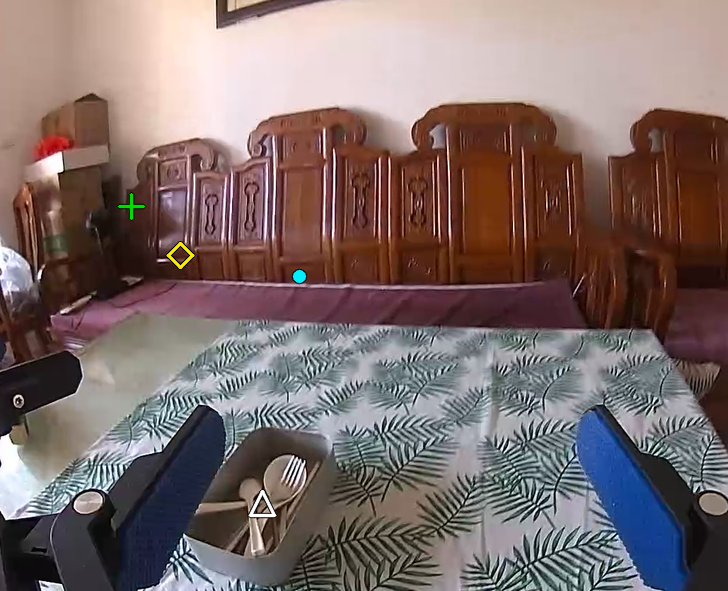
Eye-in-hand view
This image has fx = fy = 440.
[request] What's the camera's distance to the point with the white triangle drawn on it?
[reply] 0.46 meters
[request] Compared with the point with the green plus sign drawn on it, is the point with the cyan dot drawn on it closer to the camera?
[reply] yes
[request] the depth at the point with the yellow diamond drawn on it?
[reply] 1.92 meters
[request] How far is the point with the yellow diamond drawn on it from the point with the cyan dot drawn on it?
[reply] 0.65 meters
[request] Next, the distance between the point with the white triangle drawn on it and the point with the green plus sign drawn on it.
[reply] 2.00 meters
